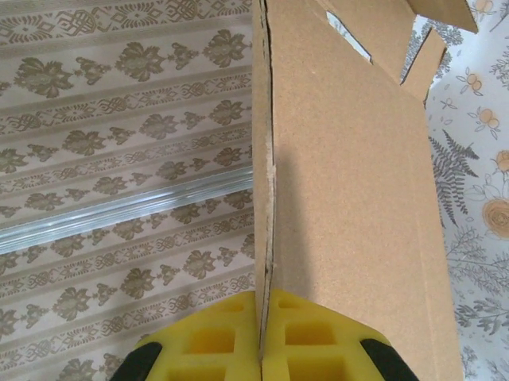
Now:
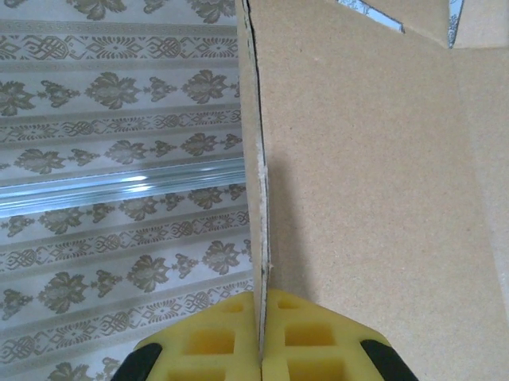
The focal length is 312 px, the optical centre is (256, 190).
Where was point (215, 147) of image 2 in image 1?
[241, 156]
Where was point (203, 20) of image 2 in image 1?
[219, 66]
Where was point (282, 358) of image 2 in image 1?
on the gripper
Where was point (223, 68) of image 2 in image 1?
[239, 96]
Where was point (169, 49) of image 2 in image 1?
[196, 90]
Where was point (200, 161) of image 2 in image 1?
[230, 169]
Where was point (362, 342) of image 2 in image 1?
on the gripper
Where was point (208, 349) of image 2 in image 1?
on the gripper
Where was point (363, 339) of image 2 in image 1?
on the gripper
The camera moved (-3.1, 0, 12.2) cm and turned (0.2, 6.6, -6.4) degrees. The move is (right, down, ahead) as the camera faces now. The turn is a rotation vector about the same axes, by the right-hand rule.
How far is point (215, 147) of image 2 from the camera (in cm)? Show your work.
Same point in image 1: (241, 156)
Lens distortion: small
With the camera's turn undone = (241, 156) rotated by (-0.2, -6.6, 6.4) degrees = (209, 153)
Parallax in x = 209 − 215 = -6 px, too small to triangulate
Depth ≈ 62.8 cm
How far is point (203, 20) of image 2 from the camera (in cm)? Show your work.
Same point in image 1: (219, 66)
Lens distortion: small
With the camera's turn undone = (219, 66) rotated by (-0.2, -6.6, 6.4) degrees = (196, 60)
Parallax in y = 60 − 20 = 40 px
Pixels from centre = 60 − 190 = -130 px
Depth = (focal length × move down − pixels from centre × move ahead) ÷ parallax = (312 × 0 − (-130) × 12.2) ÷ 40 = (0 − (-1586)) ÷ 40 = 1586 ÷ 40 = 39.6 cm
